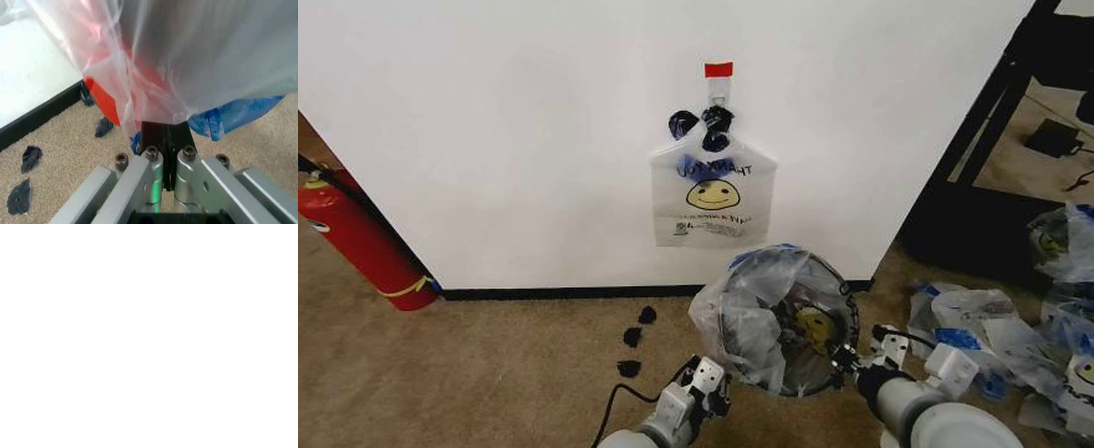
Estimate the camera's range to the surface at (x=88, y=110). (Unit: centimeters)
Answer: 48.7 cm.
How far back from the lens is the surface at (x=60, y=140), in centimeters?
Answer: 43.8 cm.
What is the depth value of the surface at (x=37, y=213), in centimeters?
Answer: 34.9 cm.
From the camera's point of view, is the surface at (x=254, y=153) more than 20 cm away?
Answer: Yep.
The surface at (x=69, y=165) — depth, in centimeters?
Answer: 40.5 cm.
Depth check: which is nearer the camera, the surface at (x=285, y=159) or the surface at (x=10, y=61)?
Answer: The surface at (x=10, y=61).
